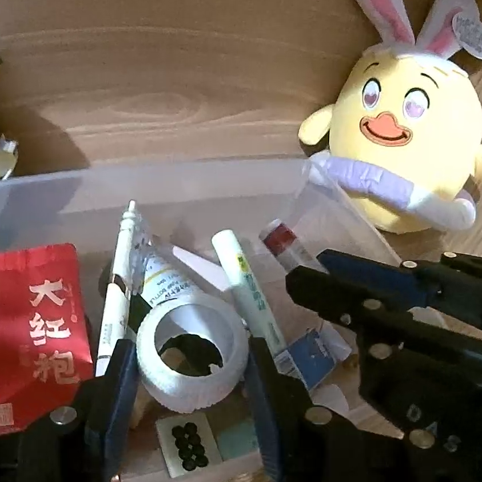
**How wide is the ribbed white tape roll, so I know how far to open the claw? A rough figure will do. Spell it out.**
Four centimetres.

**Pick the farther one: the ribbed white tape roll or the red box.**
The red box.

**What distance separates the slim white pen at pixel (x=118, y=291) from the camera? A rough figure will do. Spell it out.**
Sixteen centimetres.

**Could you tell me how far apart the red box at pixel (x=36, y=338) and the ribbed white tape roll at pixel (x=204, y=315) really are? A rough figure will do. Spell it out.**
Nine centimetres.

